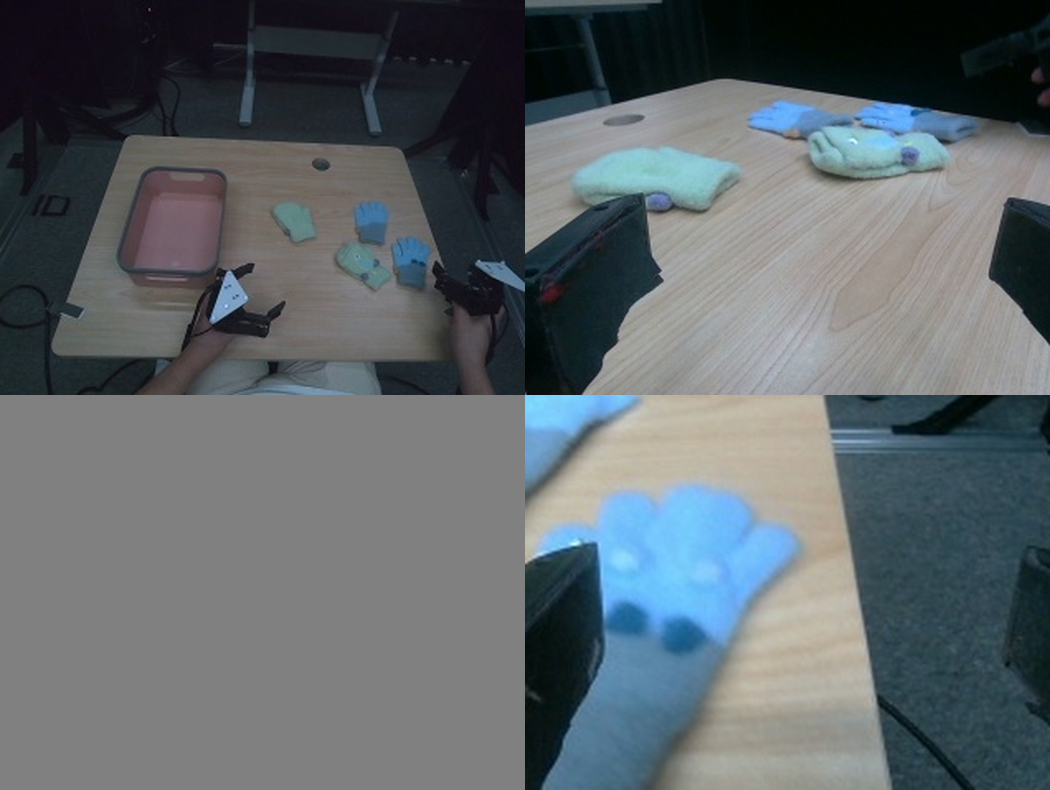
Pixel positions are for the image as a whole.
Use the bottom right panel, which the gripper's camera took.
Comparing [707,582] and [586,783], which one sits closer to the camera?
[586,783]

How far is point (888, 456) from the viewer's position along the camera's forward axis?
1251 millimetres

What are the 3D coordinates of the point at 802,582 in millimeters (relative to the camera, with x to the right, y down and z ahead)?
(5, -4, 190)

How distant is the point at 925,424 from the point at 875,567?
454 millimetres

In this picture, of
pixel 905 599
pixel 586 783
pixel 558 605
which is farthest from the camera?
pixel 905 599

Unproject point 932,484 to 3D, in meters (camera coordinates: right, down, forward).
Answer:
(0.312, -0.234, 1.188)

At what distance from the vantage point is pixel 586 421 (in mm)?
237

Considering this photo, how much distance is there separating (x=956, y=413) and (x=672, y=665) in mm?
1227

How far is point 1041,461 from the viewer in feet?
4.097

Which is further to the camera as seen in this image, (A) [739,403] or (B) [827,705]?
(A) [739,403]

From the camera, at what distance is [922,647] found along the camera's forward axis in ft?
3.017

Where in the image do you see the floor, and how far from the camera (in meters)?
[938,645], 0.923 meters

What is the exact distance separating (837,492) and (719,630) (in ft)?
0.290

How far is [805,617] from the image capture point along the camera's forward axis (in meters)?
0.181

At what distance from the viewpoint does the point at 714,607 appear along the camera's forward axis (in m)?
0.169

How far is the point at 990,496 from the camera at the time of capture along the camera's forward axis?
1169 mm

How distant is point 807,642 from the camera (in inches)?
6.88

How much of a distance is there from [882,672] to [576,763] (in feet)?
2.573
